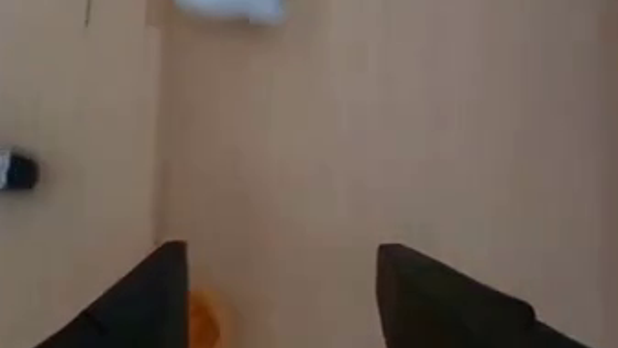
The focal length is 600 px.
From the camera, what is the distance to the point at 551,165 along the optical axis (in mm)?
174

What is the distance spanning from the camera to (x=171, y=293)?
0.081 meters

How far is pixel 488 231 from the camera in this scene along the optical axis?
0.171 metres

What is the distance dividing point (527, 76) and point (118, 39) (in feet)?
0.384

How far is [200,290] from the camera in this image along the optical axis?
0.527 feet

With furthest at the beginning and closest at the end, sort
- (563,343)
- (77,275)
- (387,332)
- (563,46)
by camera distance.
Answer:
(563,46), (77,275), (387,332), (563,343)

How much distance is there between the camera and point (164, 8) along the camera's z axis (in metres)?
0.166

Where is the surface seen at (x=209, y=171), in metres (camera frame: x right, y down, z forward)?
(-0.028, -0.001, 0.164)

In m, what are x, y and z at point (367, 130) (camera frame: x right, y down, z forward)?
(0.016, -0.012, 0.169)

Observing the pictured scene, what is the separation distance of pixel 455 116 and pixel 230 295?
3.18 inches

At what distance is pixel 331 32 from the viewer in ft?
0.559

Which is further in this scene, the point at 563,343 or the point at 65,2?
the point at 65,2

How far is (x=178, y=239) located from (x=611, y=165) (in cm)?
12.4

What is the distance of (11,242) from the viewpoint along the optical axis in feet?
0.512

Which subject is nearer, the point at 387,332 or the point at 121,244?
the point at 387,332

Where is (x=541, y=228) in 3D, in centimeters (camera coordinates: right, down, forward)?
(6.4, 1.5, 17.2)

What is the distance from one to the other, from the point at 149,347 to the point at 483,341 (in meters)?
0.040

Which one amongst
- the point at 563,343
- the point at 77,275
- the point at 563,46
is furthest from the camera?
the point at 563,46

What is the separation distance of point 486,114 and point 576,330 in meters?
0.065

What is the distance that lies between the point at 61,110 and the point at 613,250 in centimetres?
15.9

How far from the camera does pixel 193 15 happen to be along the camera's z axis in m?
0.167

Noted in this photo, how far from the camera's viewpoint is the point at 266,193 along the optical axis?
16.5 cm

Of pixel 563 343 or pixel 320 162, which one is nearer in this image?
pixel 563 343
